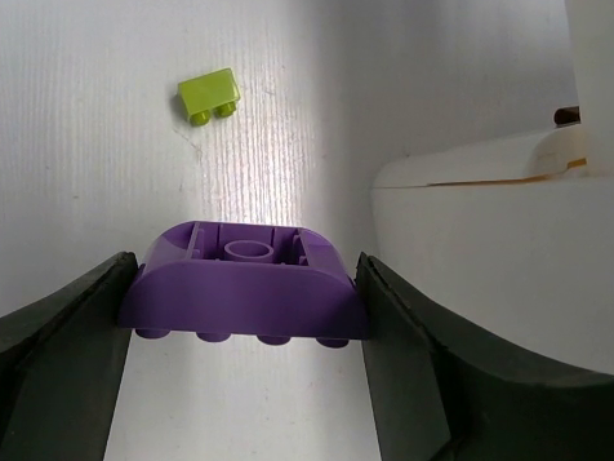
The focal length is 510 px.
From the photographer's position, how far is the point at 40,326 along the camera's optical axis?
88 mm

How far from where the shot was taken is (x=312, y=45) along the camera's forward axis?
1.069ft

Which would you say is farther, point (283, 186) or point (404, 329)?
point (283, 186)

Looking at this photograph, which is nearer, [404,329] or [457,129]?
[404,329]

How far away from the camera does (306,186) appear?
0.331 meters

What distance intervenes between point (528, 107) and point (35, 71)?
0.331 m

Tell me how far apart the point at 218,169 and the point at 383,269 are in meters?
0.200

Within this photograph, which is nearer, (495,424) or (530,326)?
(495,424)

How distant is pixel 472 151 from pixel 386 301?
14.3 cm

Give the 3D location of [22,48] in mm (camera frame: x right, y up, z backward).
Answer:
(-167, 107, -280)

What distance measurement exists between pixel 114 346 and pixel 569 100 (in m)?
0.373

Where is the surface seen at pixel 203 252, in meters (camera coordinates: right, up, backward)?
(-0.030, -0.006, -0.143)

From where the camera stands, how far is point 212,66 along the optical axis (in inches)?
12.20

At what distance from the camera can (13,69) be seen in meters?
0.279

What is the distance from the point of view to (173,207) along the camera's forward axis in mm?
309

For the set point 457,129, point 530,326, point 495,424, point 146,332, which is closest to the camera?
point 495,424

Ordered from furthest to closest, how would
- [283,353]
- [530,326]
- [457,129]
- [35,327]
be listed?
[457,129] > [283,353] > [530,326] > [35,327]

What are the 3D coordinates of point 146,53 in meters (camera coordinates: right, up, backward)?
(-0.098, 0.108, -0.299)

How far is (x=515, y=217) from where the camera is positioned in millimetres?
207

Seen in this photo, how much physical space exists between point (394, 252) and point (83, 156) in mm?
200

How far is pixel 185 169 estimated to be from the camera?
1.015ft

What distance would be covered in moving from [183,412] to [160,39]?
0.234 m

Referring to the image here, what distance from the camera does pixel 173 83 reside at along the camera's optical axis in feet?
0.998
